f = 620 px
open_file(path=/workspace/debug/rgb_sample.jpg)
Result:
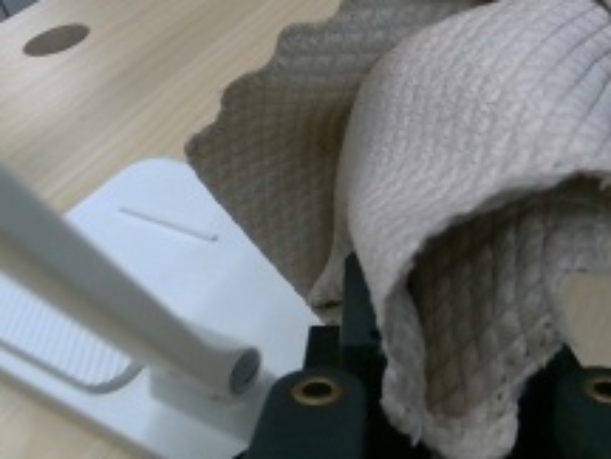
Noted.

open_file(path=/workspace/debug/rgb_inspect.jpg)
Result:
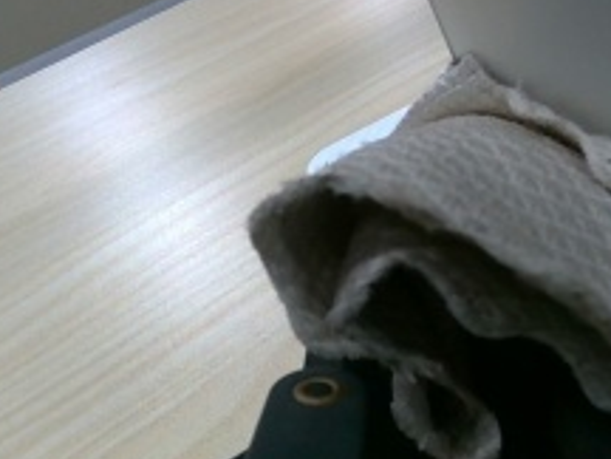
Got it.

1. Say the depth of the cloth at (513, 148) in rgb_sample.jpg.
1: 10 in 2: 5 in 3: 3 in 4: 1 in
3
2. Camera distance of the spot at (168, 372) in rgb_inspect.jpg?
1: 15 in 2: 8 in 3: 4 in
2
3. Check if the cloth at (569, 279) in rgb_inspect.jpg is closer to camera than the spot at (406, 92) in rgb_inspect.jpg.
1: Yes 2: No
1
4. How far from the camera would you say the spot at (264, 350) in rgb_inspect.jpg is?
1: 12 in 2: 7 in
2
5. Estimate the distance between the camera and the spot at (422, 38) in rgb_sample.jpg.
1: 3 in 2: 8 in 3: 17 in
1
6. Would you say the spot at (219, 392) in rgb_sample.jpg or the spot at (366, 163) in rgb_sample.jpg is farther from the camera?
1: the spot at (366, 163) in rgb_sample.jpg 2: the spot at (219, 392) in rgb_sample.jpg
2
